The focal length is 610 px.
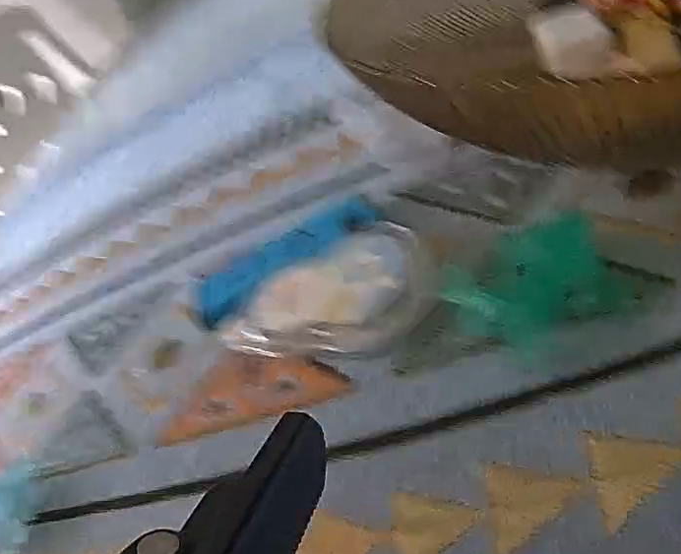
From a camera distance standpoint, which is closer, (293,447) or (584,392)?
(293,447)

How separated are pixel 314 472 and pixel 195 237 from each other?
0.679 feet

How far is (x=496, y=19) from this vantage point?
26.9cm

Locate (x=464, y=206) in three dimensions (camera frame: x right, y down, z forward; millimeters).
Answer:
(44, -26, 215)

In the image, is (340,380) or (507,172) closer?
(340,380)

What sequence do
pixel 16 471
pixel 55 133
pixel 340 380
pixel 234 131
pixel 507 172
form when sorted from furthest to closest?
pixel 55 133
pixel 234 131
pixel 16 471
pixel 507 172
pixel 340 380

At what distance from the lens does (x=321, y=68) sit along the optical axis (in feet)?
1.20

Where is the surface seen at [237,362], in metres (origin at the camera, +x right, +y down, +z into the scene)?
(-0.039, 0.031, 0.221)

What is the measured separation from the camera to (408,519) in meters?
0.15

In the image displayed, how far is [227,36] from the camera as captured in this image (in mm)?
532

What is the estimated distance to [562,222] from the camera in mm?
175

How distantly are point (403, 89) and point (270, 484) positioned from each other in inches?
4.05

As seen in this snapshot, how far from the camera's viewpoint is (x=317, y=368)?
199 millimetres

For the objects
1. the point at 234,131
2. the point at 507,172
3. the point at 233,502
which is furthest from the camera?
the point at 234,131

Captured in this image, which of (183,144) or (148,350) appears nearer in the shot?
(148,350)

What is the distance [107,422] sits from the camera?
0.24 meters

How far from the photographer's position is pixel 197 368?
231 millimetres

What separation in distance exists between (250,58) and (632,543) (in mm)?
425

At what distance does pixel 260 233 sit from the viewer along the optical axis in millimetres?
270

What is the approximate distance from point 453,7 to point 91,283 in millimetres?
243

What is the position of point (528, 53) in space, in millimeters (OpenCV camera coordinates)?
(84, -104, 258)

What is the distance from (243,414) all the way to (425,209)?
10.0 cm

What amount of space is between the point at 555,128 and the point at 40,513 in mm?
247
